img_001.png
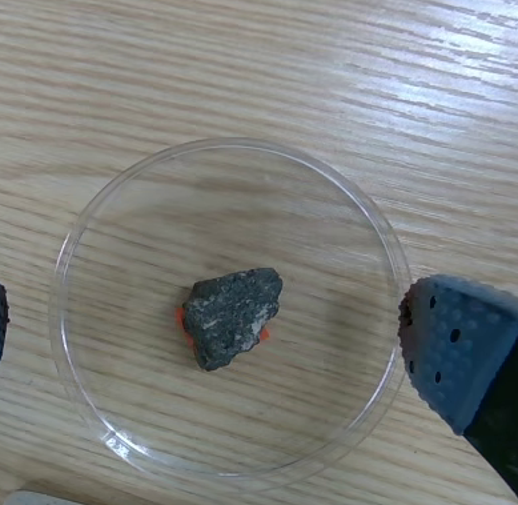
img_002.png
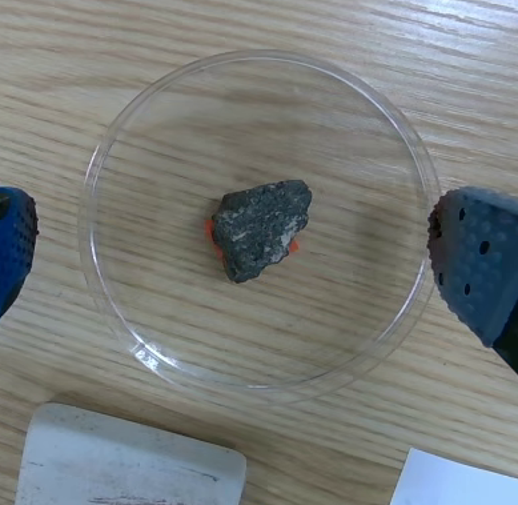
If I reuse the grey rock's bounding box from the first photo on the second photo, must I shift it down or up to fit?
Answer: Up
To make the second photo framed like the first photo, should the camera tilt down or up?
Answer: Up
